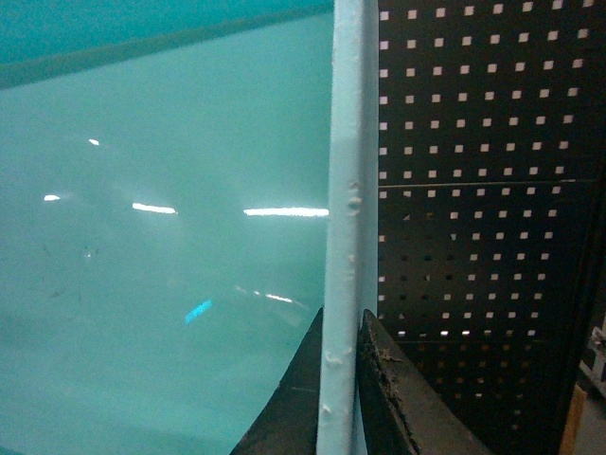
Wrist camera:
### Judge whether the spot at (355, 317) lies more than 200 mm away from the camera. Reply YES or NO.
NO

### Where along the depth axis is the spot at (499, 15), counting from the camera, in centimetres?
50.3 cm

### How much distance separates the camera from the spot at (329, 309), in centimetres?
7.4 cm

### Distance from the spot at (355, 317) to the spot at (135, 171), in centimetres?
14.8 cm

